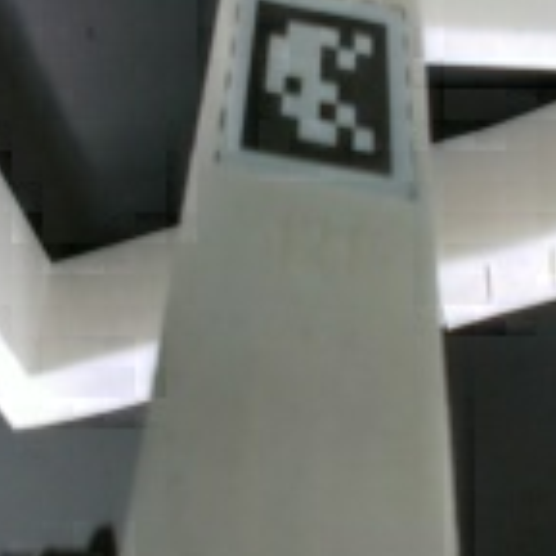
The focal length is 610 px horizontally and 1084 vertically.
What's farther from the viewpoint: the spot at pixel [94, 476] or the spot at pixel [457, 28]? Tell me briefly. The spot at pixel [94, 476].
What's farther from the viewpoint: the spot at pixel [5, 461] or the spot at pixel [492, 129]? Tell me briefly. The spot at pixel [5, 461].
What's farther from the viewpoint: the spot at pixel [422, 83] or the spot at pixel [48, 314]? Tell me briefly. The spot at pixel [48, 314].
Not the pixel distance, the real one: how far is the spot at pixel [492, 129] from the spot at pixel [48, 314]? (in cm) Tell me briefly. The distance is about 17.0 centimeters.
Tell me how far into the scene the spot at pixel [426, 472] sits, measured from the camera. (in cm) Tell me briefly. It's 5.9 centimeters away.
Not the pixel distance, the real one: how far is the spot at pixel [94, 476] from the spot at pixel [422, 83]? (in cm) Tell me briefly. Roughly 28.7 centimeters.
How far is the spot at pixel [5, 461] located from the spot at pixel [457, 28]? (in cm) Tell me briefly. They're about 27.2 centimeters apart.
